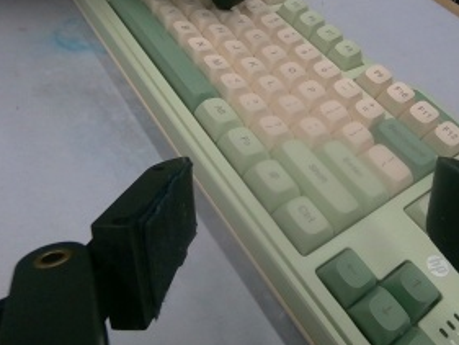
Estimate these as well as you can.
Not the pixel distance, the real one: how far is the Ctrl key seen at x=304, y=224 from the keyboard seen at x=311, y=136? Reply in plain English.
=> The keyboard seen at x=311, y=136 lies at a distance from the Ctrl key seen at x=304, y=224 of about 5.2 cm.
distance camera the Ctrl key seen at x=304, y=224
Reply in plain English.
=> The Ctrl key seen at x=304, y=224 lies at roughly 14.7 cm from the camera.
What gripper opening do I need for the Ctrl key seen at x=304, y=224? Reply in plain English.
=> From the image, the width of the Ctrl key seen at x=304, y=224 is estimated at 1.7 cm.
